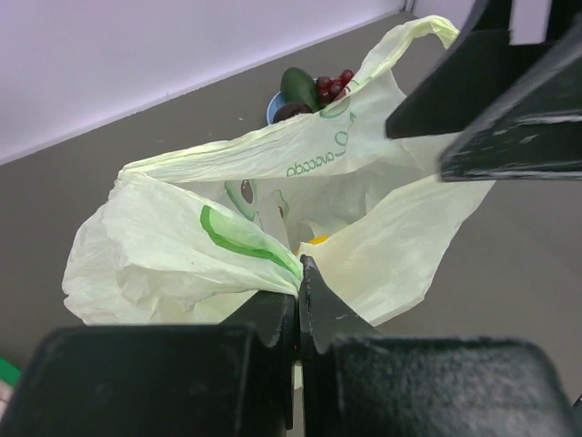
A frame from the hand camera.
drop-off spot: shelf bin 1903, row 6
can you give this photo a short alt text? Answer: a black robot gripper pinches a pale plastic bag above a grey surface, with a bowl of fruit behind it.
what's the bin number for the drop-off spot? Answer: bin 1903
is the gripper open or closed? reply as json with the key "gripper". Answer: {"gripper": "closed"}
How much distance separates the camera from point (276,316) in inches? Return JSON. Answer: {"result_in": 3.4}
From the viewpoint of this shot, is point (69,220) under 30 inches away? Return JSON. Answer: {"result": true}
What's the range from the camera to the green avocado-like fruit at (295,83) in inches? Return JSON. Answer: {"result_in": 22.4}
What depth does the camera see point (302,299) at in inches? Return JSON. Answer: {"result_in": 4.0}
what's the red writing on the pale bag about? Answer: the writing on the bag is actually green, not red.
